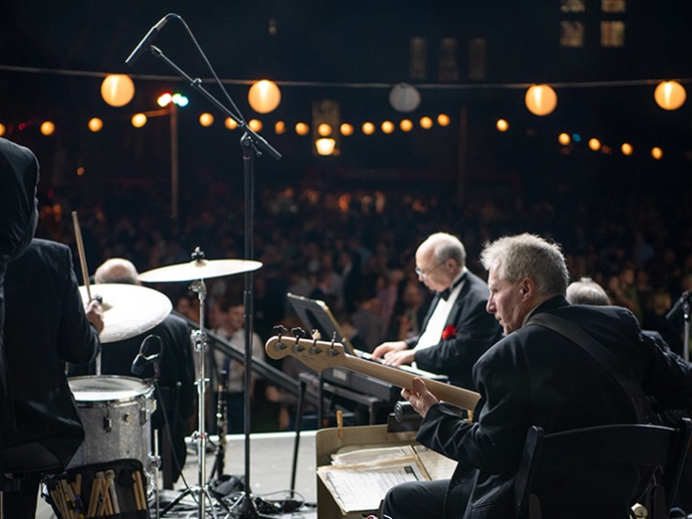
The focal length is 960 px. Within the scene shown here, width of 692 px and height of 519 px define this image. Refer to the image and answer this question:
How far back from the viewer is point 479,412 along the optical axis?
2592 mm

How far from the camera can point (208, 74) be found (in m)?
16.1

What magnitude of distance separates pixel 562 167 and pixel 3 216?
23.1 m

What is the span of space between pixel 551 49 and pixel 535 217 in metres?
6.93

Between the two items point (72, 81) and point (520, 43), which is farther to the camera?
point (520, 43)

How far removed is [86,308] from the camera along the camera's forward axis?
3.27 metres

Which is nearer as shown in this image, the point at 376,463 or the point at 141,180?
the point at 376,463

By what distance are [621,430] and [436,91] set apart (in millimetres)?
21326

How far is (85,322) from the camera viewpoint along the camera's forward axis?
298cm

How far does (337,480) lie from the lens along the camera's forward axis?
3458 millimetres

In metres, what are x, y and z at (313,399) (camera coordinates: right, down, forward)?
(-0.17, 0.74, 5.08)

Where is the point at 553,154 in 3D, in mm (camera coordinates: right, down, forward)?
(5169, -2616, 24236)

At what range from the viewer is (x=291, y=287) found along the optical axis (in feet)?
28.3

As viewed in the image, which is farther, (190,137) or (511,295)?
(190,137)

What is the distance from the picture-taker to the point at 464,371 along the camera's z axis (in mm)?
4502

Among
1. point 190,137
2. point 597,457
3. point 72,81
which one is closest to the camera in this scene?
point 597,457

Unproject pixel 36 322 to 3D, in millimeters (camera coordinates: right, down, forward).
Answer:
(-952, 192, 2924)

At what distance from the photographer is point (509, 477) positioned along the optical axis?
8.02 feet

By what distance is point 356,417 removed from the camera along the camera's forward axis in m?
4.53

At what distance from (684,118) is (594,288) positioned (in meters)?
20.5

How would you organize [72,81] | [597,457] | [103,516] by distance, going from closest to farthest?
[597,457]
[103,516]
[72,81]

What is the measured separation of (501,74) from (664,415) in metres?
20.5

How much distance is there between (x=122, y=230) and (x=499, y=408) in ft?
30.3
